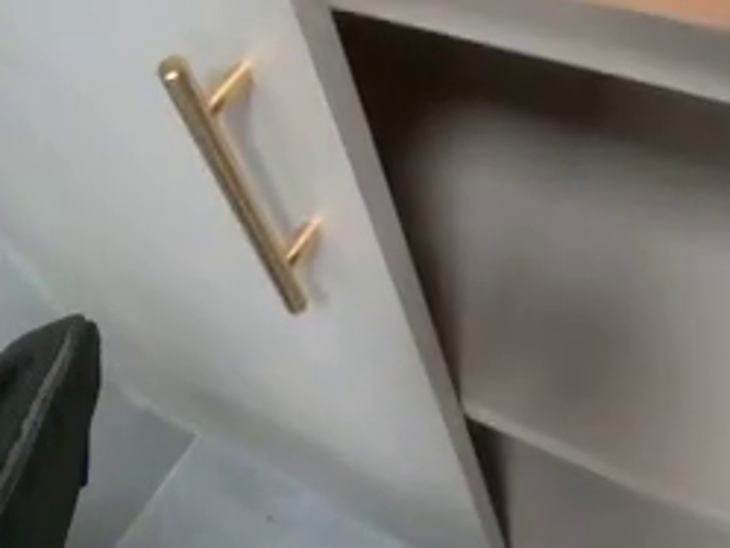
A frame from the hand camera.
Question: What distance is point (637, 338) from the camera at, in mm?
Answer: 591

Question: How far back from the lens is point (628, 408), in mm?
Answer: 564

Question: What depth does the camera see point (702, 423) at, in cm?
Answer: 54.6

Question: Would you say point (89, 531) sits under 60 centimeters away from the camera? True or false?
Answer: False

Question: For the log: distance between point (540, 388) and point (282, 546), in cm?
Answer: 48.5

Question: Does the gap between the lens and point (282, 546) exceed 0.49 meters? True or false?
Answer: True

